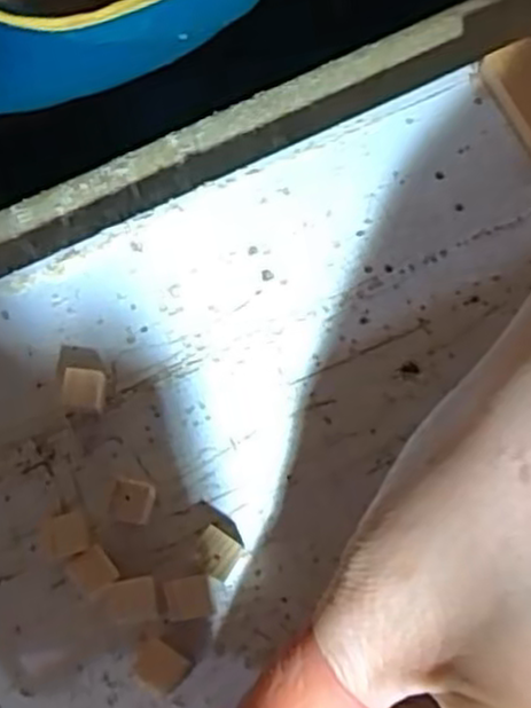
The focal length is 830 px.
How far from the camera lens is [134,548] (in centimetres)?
21.2

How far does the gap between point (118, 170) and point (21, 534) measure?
117 mm

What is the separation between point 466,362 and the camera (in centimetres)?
22.2

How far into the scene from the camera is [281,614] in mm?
207

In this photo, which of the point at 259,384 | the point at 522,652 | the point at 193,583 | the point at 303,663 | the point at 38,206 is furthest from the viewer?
the point at 38,206

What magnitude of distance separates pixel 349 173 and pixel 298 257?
0.095ft

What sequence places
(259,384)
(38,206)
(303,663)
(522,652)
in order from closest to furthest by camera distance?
(522,652) → (303,663) → (259,384) → (38,206)

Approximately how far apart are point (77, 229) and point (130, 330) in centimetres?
4.8

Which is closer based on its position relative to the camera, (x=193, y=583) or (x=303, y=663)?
(x=303, y=663)

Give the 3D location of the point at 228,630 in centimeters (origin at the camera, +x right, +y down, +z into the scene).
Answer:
(-0.9, 6.9, 20.7)

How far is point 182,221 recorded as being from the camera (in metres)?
0.237

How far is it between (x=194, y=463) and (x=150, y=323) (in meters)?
0.041

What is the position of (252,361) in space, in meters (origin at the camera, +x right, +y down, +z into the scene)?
(-0.004, 0.002, 0.225)

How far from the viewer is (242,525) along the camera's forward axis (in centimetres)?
21.4

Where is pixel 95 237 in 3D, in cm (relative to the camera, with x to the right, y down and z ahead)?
(-4.9, -3.3, 23.6)

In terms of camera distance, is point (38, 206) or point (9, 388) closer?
point (9, 388)

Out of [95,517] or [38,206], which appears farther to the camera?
[38,206]

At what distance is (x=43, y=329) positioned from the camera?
23.1 centimetres

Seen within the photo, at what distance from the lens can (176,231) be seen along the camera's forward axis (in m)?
0.236

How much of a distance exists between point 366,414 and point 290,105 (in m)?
0.106

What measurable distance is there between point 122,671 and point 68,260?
0.368ft

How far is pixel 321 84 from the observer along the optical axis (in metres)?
0.267

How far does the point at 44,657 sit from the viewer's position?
0.207 metres
